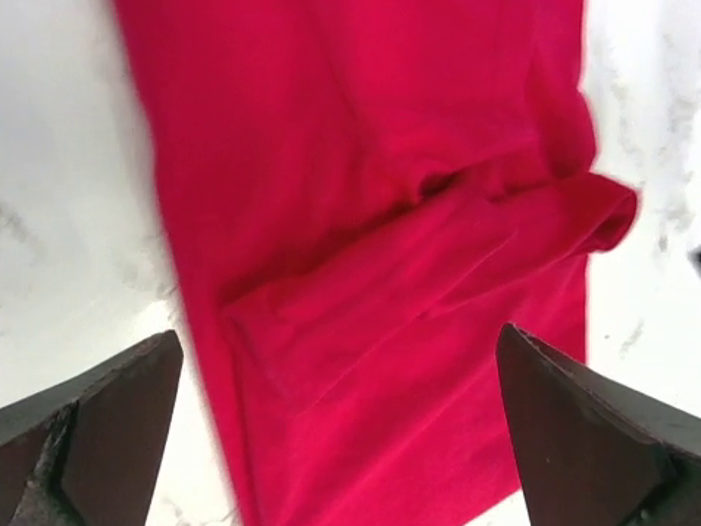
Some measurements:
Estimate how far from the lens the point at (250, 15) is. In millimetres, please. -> approx. 177 millimetres
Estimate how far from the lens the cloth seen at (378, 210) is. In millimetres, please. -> approx. 216 millimetres
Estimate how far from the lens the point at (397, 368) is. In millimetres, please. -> approx. 242 millimetres
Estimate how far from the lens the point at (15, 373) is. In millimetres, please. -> approx. 164 millimetres
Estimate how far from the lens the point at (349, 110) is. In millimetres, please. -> approx. 203 millimetres
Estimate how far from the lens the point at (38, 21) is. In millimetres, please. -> approx. 151 millimetres
